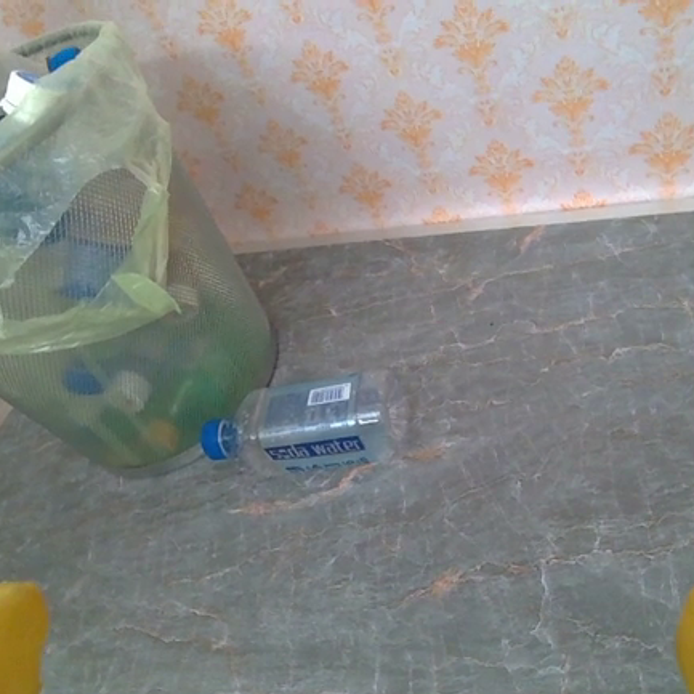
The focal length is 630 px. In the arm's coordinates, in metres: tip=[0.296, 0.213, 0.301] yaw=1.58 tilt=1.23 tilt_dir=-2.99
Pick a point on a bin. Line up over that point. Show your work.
Bin: pixel (85, 306)
Going straight down, the gripper lands: below the image
Error right in the image ≈ -0.223 m
Error up in the image ≈ 0.263 m
Image right, in the arm's axes = (cos(yaw), sin(yaw)) = (cos(1.58), sin(1.58)) = (-0.009, 1.000)
Image up, in the arm's axes = (-sin(yaw), cos(yaw)) = (-1.000, -0.009)
Move = error right · image right + error up · image up = -0.223 · (-0.009, 1.000) + 0.263 · (-1.000, -0.009) = (-0.261, -0.225) m
New position = tip + move = (0.296, 0.213) + (-0.261, -0.225) = (0.035, -0.012) m
Distance to move = √((-0.261)² + (-0.225)²) = 0.345 m
Already lined up (within 0.02 m)? 0.345 ≥ 0.02, so no
